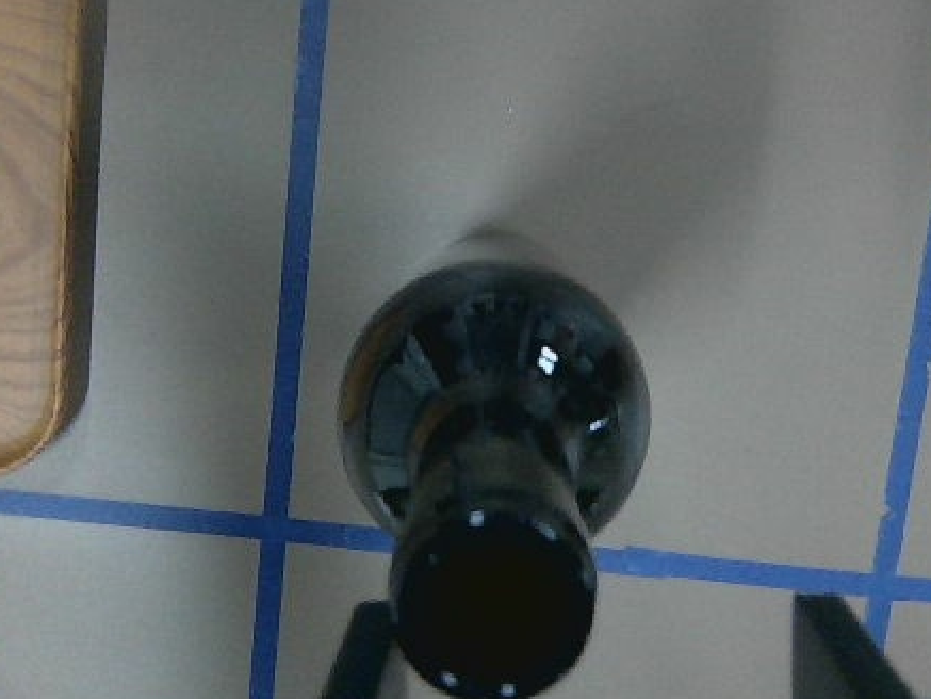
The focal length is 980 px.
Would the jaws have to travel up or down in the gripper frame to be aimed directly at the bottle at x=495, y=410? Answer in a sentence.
In the tool frame, the vertical direction toward the bottle at x=495, y=410 is up.

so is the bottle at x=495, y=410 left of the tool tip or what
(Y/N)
Y

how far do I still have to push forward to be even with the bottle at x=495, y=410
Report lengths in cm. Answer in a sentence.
Counting only the direction the gripper points, the bottle at x=495, y=410 is ahead of the jaw tips by 3.3 cm.

